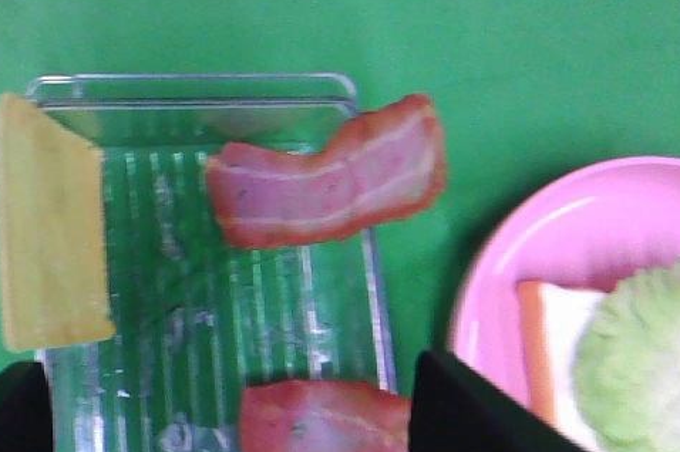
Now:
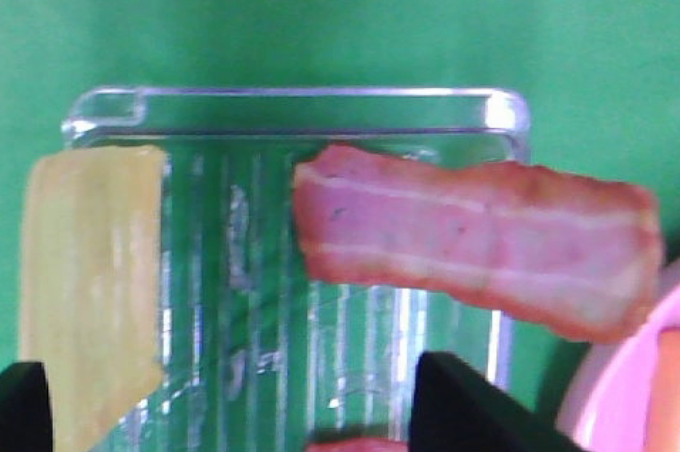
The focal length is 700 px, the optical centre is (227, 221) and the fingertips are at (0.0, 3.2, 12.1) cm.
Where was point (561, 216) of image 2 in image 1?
[383, 139]
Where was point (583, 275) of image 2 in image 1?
[405, 170]
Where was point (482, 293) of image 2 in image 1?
[352, 222]
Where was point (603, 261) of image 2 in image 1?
[412, 154]
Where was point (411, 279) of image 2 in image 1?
[305, 236]
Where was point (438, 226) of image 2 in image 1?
[318, 193]
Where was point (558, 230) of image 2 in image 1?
[384, 149]
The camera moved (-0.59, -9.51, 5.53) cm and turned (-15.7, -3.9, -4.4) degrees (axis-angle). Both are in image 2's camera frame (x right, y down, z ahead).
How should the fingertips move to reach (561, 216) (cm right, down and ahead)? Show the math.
In image 1: (383, 139)
Lens distortion: small
With the camera's turn undone = (383, 139) rotated by (15.7, 3.9, 4.4) degrees = (462, -55)
Parallax in y = -55 - 216 = -271 px
Pixels from centre = -55 - 221 = -276 px
Depth = (focal length * move down - pixels from centre * move ahead) / parallax = (700 * (-9.51) - (-276) * 5.53) / (-271) = (-6657 - (-1526.28)) / (-271) = -5130.72 / (-271) = 18.9 cm
Right of the camera = (x - centre x) * depth / focal length = (561 - 227) * 18.9 / 700 = 9.0 cm
Down from the camera = (y - centre y) * depth / focal length = (216 - 221) * 18.9 / 700 = -0.1 cm
Offset = (right, down, depth) - fingertips = (9.0, -0.1, 18.9) - (0.0, 3.2, 12.1) = (9.0, -3.3, 6.8) cm
Would closing now pinch that exact spot? no
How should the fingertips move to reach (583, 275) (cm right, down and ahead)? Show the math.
In image 1: (405, 170)
Lens distortion: small
With the camera's turn undone = (405, 170) rotated by (15.7, 3.9, 4.4) degrees = (480, -18)
Parallax in y = -18 - 275 = -293 px
Pixels from centre = -18 - 221 = -239 px
Depth = (focal length * move down - pixels from centre * move ahead) / parallax = (700 * (-9.51) - (-239) * 5.53) / (-293) = (-6657 - (-1321.67)) / (-293) = -5335.33 / (-293) = 18.2 cm
Right of the camera = (x - centre x) * depth / focal length = (583 - 227) * 18.2 / 700 = 9.3 cm
Down from the camera = (y - centre y) * depth / focal length = (275 - 221) * 18.2 / 700 = 1.4 cm
Offset = (right, down, depth) - fingertips = (9.3, 1.4, 18.2) - (0.0, 3.2, 12.1) = (9.3, -1.8, 6.1) cm
Would closing now pinch that exact spot? no
